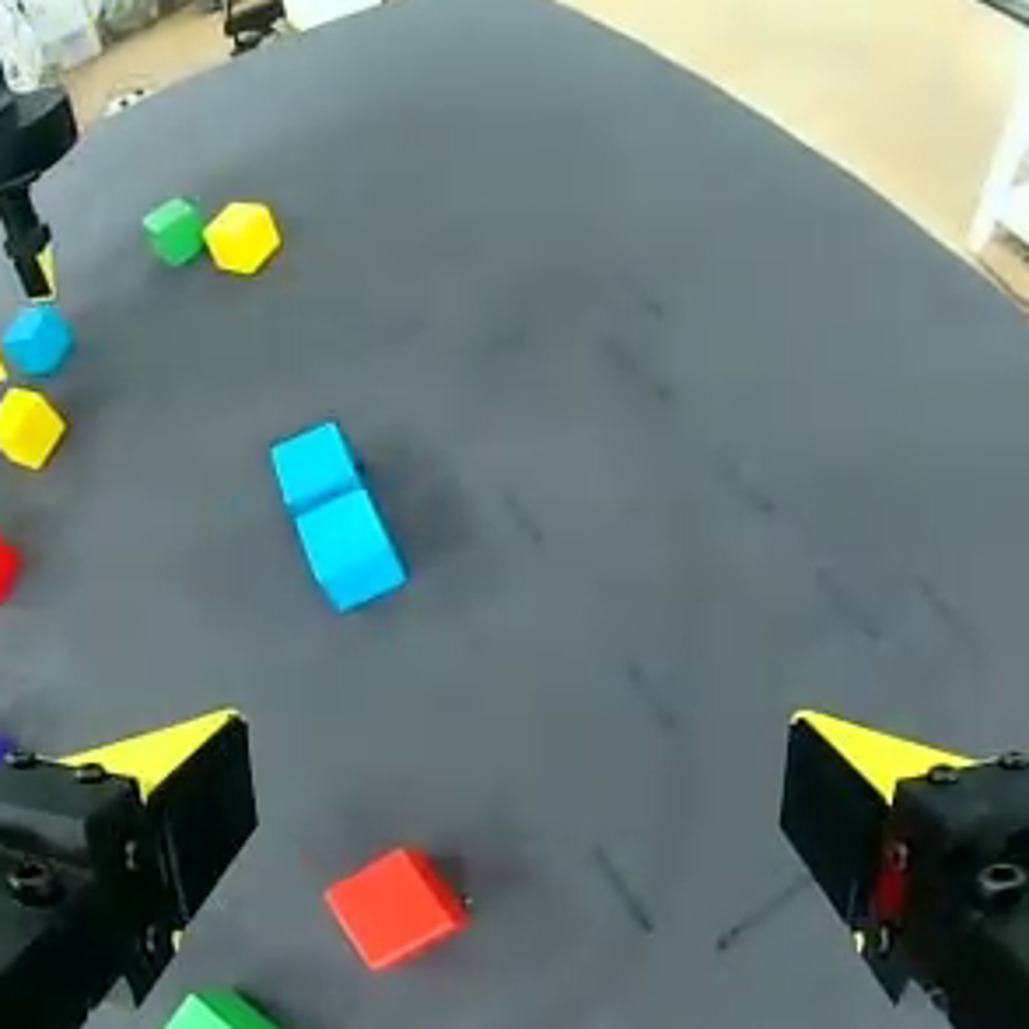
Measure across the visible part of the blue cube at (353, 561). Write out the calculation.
Actual size ≈ 4.1 cm
Edges: (326, 502), (372, 600)
Apparent size = sqrt((372 - 326)^2 + (600 - 502)^2) = 108 px
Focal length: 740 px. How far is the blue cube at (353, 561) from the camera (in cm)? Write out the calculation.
Depth = focal length * actual size / apparent size = 740 * 4.1 / 108 = 28.1 cm
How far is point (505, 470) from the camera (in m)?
0.31
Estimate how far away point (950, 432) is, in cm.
30.6
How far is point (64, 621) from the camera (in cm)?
28.5
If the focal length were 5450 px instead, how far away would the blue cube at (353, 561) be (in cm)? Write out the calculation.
Depth = focal length * actual size / apparent size = 5450 * 4.1 / 108 = 206.9 cm
